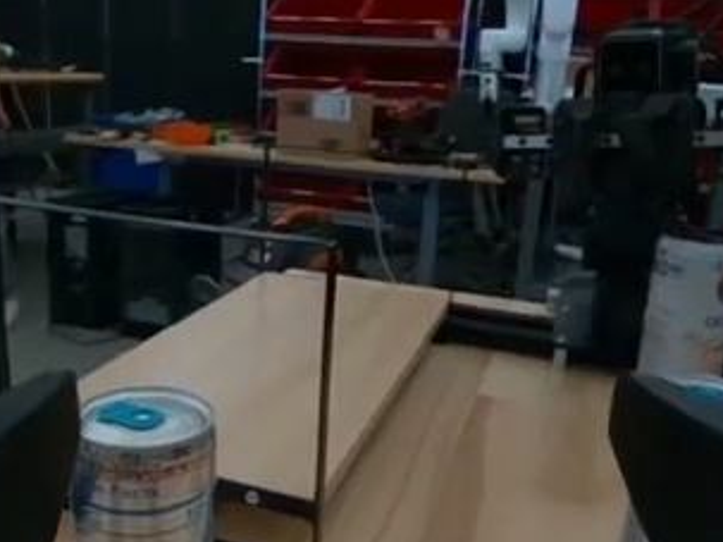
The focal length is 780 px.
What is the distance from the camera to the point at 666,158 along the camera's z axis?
21.39 inches

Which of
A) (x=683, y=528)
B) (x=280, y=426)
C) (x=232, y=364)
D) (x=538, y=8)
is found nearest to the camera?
(x=683, y=528)

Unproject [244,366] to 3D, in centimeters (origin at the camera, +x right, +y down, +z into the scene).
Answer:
(-8.4, 6.8, 54.4)

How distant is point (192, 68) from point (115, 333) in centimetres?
160.8

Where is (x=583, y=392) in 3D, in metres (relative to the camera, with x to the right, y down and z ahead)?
(0.186, 0.103, 0.672)

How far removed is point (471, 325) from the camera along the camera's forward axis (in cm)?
77.9

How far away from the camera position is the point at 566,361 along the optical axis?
0.745 m

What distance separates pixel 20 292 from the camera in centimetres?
338.2

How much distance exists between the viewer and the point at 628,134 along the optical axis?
54.0cm

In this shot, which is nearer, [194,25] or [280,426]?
[280,426]

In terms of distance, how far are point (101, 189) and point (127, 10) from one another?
4.619 ft

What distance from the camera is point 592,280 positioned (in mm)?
759

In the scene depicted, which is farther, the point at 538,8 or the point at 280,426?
the point at 538,8

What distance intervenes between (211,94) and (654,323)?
12.055 ft

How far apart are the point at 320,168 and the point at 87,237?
0.998 meters

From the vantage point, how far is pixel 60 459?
3.78 inches

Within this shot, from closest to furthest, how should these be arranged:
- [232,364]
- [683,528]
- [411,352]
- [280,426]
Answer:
1. [683,528]
2. [280,426]
3. [232,364]
4. [411,352]

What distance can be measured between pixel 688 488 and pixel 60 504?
0.078 meters

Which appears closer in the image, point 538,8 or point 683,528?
point 683,528

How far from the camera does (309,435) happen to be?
45.0 cm

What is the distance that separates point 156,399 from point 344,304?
435 millimetres

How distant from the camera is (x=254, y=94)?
12.935ft

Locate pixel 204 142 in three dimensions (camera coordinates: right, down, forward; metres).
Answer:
(-0.644, -0.521, 3.094)
